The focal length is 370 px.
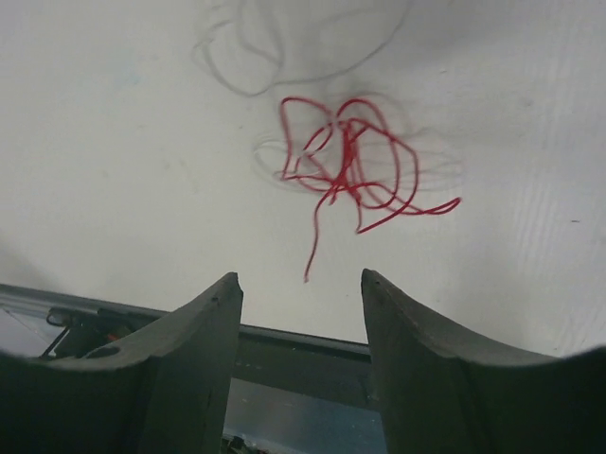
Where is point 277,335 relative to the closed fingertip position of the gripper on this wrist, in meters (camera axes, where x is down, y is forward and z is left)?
(0.111, 0.303, 0.028)

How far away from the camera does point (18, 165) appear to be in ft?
1.230

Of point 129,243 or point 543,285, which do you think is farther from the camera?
point 129,243

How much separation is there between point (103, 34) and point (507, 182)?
27.5 cm

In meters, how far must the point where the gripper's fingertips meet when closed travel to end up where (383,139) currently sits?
0.116

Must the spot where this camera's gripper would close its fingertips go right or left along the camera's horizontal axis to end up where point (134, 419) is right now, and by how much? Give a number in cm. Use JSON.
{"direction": "left", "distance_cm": 2.5}

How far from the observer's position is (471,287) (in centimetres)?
28.9

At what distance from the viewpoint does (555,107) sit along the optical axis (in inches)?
7.27

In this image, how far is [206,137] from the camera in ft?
0.875

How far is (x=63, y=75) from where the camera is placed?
27.4cm

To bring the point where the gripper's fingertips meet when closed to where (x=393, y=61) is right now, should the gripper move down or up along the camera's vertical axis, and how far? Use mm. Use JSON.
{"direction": "up", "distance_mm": 107}

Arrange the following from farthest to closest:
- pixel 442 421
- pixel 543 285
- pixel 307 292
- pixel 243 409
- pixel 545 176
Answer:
pixel 243 409 > pixel 307 292 > pixel 543 285 > pixel 545 176 > pixel 442 421

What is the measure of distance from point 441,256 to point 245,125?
0.171m

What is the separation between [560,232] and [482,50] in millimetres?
131

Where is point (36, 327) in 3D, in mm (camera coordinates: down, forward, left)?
(207, 782, 568)

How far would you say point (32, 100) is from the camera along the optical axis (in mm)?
303

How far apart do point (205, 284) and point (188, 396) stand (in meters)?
0.350

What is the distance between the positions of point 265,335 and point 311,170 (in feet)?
0.899

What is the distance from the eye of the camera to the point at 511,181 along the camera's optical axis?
22.0 cm

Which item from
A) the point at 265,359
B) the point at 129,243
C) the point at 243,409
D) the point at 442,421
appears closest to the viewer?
the point at 442,421

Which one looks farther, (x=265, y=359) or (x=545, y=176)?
(x=265, y=359)

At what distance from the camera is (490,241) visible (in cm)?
25.3

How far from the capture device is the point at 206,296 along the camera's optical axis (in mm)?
112

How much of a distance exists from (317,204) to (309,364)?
27.2cm

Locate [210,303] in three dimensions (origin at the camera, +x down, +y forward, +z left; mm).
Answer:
(21, 105, 26)

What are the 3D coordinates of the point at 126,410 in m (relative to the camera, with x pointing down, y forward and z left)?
(0.027, 0.054, 0.026)

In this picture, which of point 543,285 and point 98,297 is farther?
point 98,297
